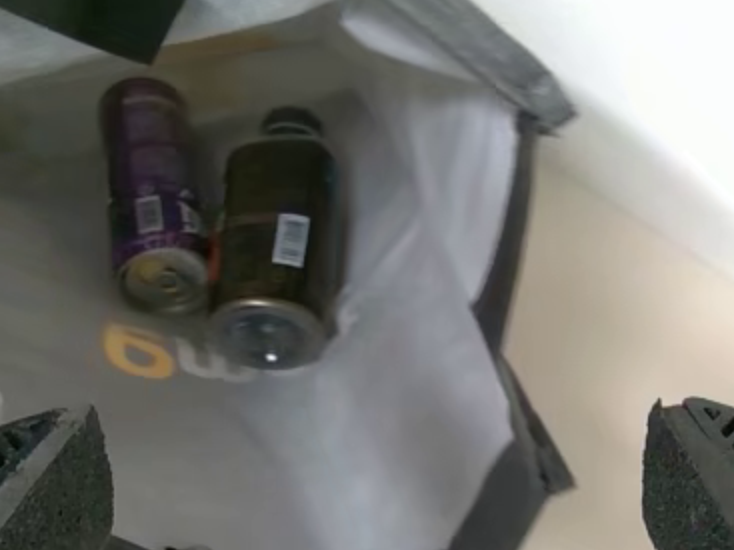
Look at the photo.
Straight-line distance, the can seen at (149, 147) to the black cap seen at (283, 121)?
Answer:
82 mm
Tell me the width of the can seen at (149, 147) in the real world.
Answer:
49 mm
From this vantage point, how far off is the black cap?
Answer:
483 mm
